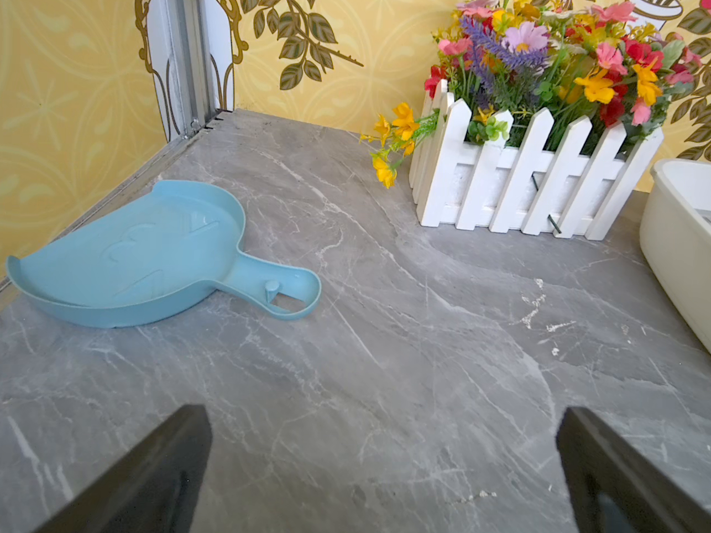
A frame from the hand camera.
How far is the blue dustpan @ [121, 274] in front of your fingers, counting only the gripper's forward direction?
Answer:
About 15.4 cm.
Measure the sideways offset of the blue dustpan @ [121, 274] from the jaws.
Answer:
Left by 18.0 cm.
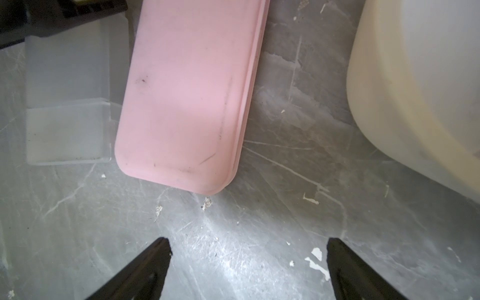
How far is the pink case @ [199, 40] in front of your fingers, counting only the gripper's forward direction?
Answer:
About 7.6 cm.
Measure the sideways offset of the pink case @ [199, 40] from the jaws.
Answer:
Left by 3.3 cm.
